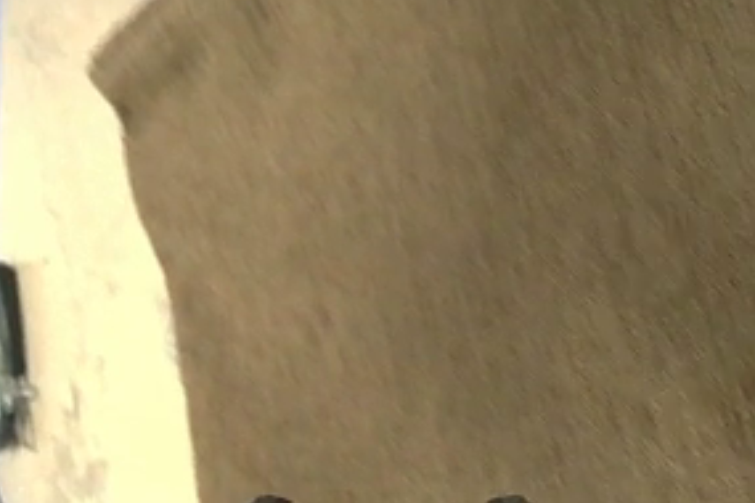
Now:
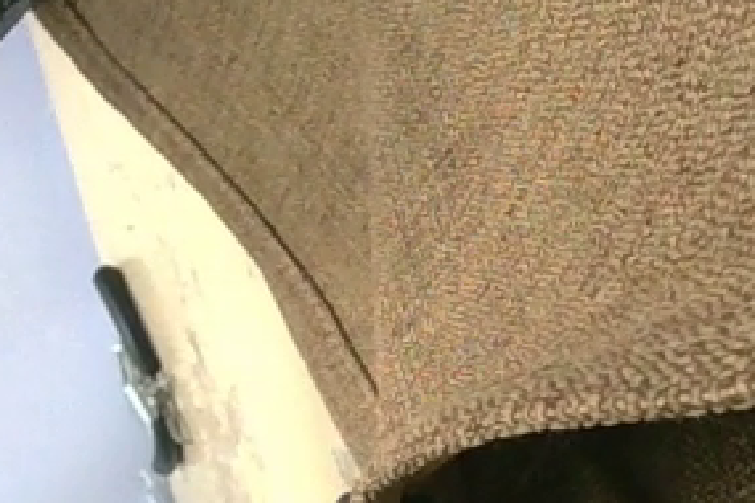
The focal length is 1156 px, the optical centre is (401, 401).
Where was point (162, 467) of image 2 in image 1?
out of view
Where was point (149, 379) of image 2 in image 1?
[12, 379]
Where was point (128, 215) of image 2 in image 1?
[47, 251]
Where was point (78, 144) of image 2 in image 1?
[13, 147]
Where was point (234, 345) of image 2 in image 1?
[120, 438]
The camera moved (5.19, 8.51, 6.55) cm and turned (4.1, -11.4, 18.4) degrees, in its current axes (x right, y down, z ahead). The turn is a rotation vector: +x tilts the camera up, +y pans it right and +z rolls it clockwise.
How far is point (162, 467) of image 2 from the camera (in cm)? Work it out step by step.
Match in image 1: out of view, so can't triangulate
Depth ≈ 59.4 cm
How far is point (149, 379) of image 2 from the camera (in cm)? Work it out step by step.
Match in image 1: (12, 379)
Lens distortion: small
Without the rotation = (12, 379) rotated by (-4.1, 11.4, -18.4) degrees = (275, 543)
Shift in y = 543 - 379 = 164 px
Pixels from centre = 543 - 401 = 142 px
Depth = (focal length × move down - pixels from centre × move ahead) / shift = (1156 × 8.51 - 142 × 6.55) / 164 = (9837.56 - 930.1) / 164 = 8907.46 / 164 = 54.3 cm
